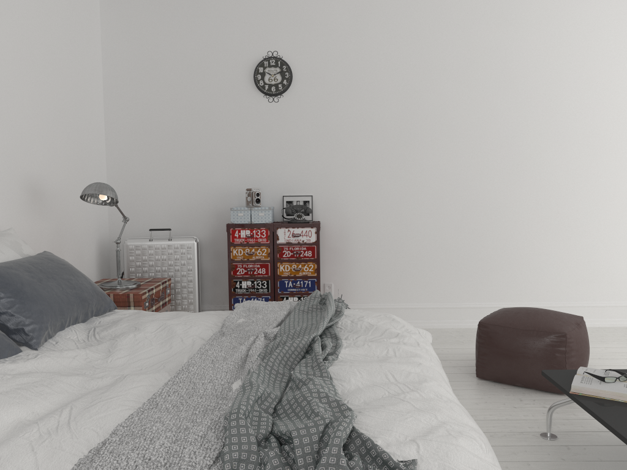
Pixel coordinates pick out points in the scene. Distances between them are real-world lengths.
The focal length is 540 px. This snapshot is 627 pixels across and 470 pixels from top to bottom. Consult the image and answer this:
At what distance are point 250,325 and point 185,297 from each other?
2.19 m

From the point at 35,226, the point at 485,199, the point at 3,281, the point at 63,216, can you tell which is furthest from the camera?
the point at 485,199

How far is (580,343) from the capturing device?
3128 mm

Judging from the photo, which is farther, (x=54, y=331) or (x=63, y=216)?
(x=63, y=216)

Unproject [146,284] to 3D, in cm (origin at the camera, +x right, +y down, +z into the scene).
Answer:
(-115, 34, 374)

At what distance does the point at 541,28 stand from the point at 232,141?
8.96 feet

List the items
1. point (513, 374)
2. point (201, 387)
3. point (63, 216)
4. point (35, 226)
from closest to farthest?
point (201, 387), point (513, 374), point (35, 226), point (63, 216)

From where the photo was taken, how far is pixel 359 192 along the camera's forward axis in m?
4.62

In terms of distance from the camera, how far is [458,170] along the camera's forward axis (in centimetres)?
459

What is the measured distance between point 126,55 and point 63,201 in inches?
57.6

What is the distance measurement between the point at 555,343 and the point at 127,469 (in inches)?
102

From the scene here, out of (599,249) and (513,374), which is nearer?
(513,374)

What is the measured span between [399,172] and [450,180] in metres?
0.43

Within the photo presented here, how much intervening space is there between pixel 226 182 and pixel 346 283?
134 cm

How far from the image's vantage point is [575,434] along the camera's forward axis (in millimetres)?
2580

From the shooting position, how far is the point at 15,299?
2225mm

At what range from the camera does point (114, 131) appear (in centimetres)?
462

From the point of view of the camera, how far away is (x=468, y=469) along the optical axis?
4.18ft

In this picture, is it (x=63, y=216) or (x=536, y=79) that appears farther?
(x=536, y=79)

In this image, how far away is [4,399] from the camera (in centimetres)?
159

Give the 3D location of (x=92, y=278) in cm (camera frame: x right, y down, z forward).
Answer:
(-177, 34, 434)

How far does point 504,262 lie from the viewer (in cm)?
464

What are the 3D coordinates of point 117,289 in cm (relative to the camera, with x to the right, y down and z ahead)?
(-127, 36, 352)
